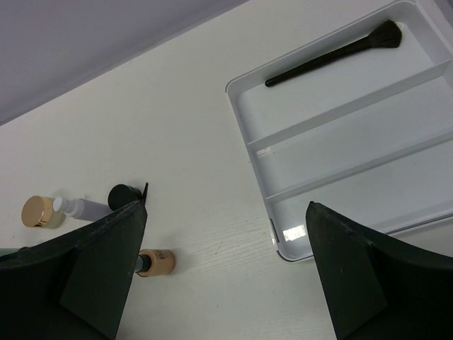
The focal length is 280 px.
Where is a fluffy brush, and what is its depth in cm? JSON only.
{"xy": [386, 37], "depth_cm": 37.0}
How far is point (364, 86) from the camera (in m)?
0.373
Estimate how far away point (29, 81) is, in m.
0.598
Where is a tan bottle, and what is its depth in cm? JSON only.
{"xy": [163, 263], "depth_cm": 38.1}
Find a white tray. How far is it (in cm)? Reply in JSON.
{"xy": [351, 136], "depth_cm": 36.3}
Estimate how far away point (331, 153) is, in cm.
36.7
